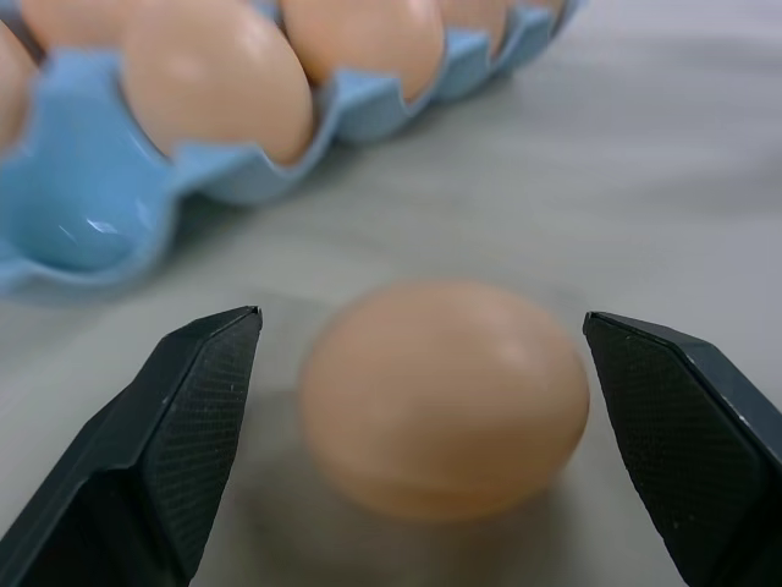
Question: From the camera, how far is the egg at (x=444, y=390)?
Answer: 0.076 meters.

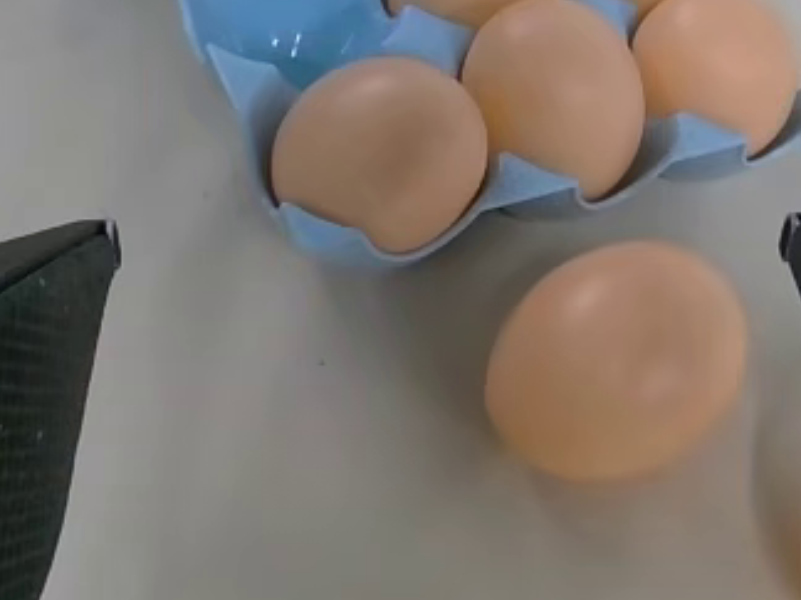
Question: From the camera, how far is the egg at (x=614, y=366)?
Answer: 0.160 meters.

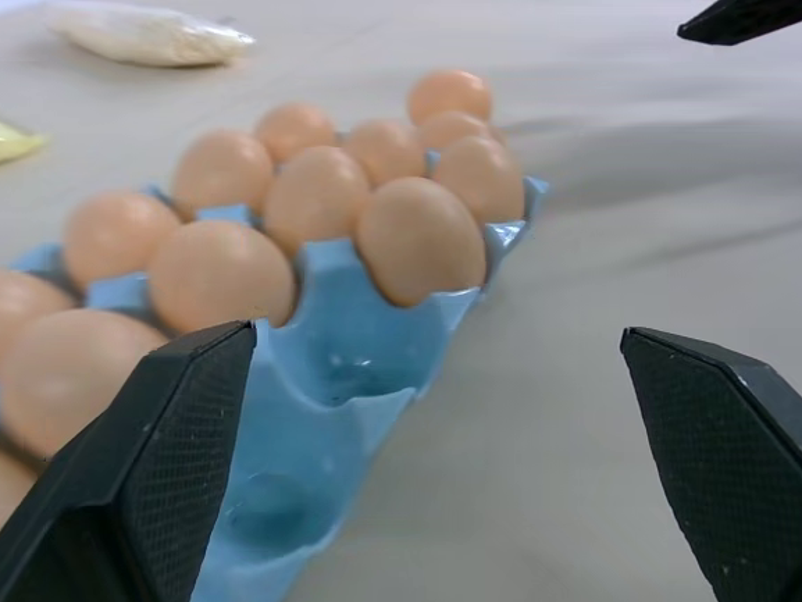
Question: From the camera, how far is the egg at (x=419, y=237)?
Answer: 0.173 meters.

